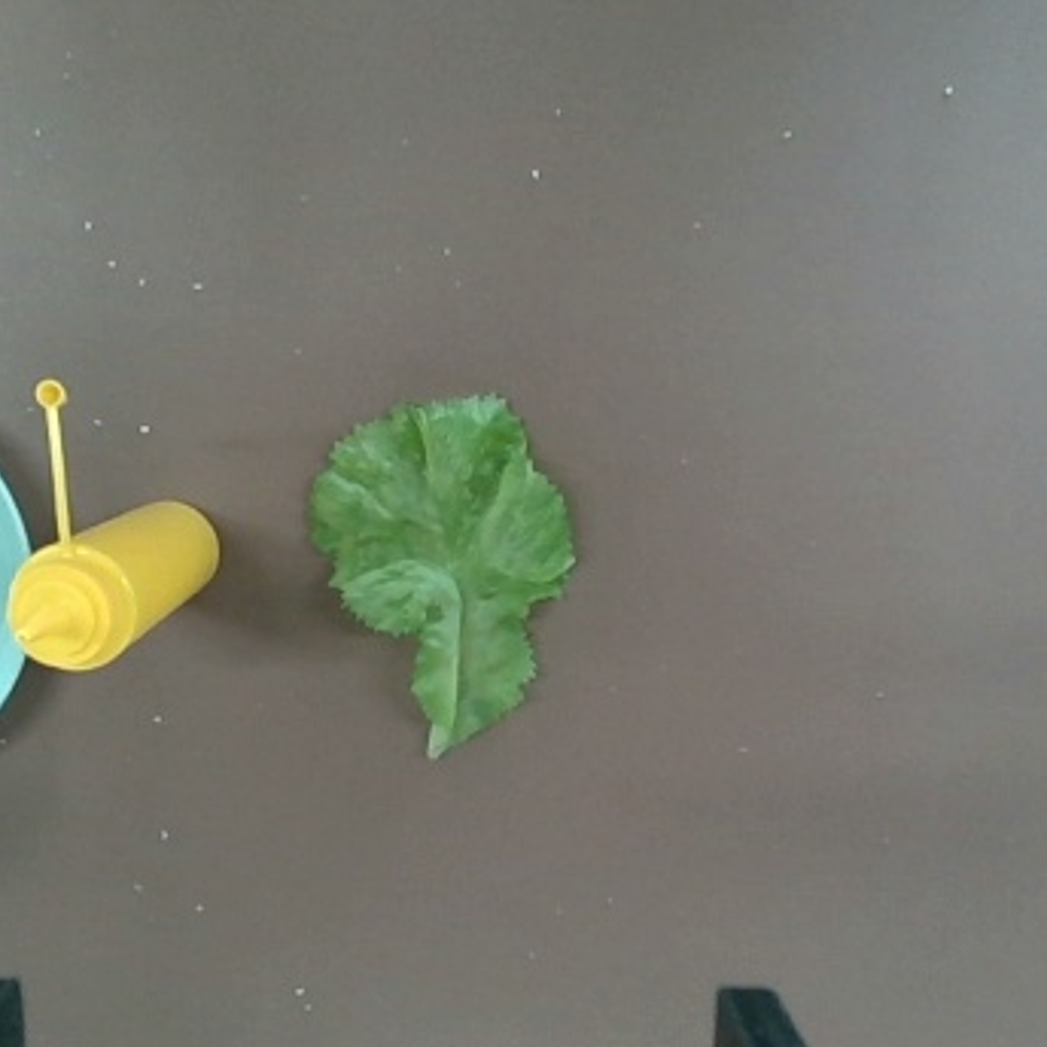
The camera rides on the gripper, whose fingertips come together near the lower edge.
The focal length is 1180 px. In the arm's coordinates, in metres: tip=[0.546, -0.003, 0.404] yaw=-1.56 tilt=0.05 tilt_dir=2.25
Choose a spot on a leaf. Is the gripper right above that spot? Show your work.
Leaf: at (439, 528)
Spot straight below the gripper: (461, 590)
Error right in the image ≈ -0.010 m
Error up in the image ≈ 0.029 m
Image right, in the arm's axes = (cos(yaw), sin(yaw)) = (cos(-1.56), sin(-1.56)) = (0.011, -1.000)
Image up, in the arm's axes = (-sin(yaw), cos(yaw)) = (1.000, 0.011)
Move = error right × image right + error up × image up = -0.010 × (0.011, -1.000) + 0.029 × (1.000, 0.011) = (0.029, 0.010) m
New position = tip + move = (0.546, -0.003) + (0.029, 0.010) = (0.575, 0.007) m
Distance to move = √(0.029² + 0.010²) = 0.031 m
Lined up (within 0.02 m)? 0.031 ≥ 0.02, so no
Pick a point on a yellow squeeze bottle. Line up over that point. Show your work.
Yellow squeeze bottle: at (95, 588)
Spot straight below the gripper: (461, 590)
Error right in the image ≈ -0.126 m
Error up in the image ≈ 0.021 m
Image right, in the arm's axes = (cos(yaw), sin(yaw)) = (cos(-1.56), sin(-1.56)) = (0.011, -1.000)
Image up, in the arm's axes = (-sin(yaw), cos(yaw)) = (1.000, 0.011)
Move = error right × image right + error up × image up = -0.126 × (0.011, -1.000) + 0.021 × (1.000, 0.011) = (0.020, 0.126) m
New position = tip + move = (0.546, -0.003) + (0.020, 0.126) = (0.566, 0.123) m
Distance to move = √(0.020² + 0.126²) = 0.128 m
Lined up before the move (within 0.02 m)? 0.128 ≥ 0.02, so no
